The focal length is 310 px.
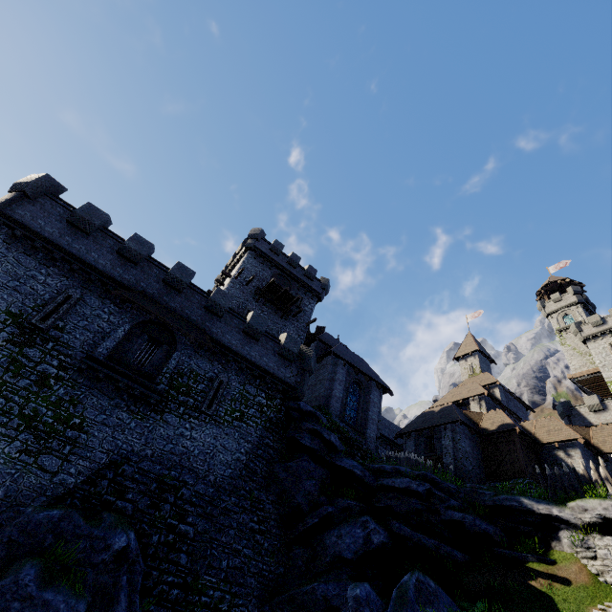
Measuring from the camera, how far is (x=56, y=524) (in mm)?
10547

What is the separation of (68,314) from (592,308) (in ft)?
246

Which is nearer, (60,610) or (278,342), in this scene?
(60,610)

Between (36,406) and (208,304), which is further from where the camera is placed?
(208,304)

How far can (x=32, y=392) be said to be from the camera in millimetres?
13602

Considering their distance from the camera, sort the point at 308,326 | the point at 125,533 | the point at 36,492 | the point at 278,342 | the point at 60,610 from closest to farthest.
the point at 60,610 → the point at 125,533 → the point at 36,492 → the point at 278,342 → the point at 308,326

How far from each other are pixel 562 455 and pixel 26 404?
3510 centimetres

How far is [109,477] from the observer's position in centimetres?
1362

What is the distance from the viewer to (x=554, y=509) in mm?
15945

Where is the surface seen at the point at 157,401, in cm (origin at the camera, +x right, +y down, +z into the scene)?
(-784, 502, 1614)

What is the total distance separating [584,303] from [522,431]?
1696 inches

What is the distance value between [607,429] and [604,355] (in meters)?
24.1

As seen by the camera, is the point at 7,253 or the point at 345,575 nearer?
the point at 345,575

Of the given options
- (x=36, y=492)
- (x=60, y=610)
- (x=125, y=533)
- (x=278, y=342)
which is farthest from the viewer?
(x=278, y=342)

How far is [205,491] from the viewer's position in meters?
15.4

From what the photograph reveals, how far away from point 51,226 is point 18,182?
3.20m

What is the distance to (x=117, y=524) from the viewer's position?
1147 centimetres

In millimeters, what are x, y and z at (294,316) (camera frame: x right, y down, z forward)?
(-1281, 1178, 32781)

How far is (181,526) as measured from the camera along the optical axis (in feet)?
45.7

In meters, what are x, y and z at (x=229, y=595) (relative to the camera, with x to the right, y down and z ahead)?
(-3.41, 12.80, 13.54)

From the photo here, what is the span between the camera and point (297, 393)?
21.3 metres

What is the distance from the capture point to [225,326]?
20500 mm

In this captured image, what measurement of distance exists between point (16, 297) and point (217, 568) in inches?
628
